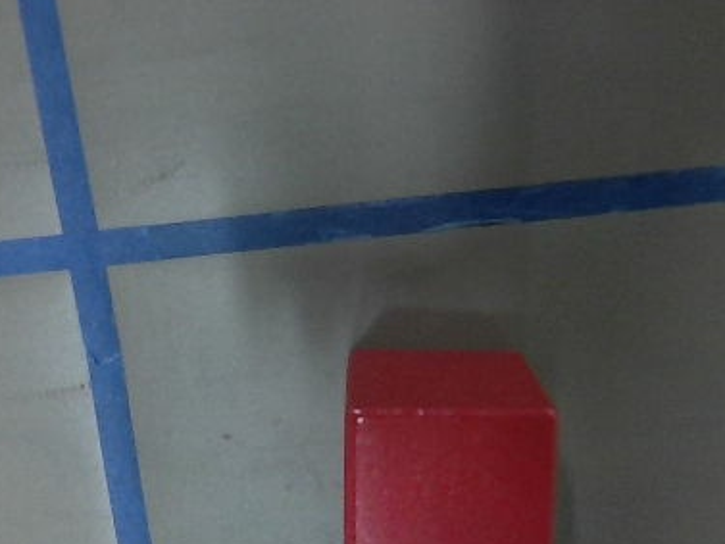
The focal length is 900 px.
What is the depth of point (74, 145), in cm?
23.4
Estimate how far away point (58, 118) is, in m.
0.232
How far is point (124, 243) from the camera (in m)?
0.240
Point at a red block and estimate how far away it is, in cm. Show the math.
Position in the image: (452, 431)
Endpoints: (345, 475), (554, 475)
Apparent size = 554 - 345 = 209 px
Real size ≈ 4.6 cm
Distance = focal length × real size / apparent size = 900 × 4.6 / 209 = 19.8 cm
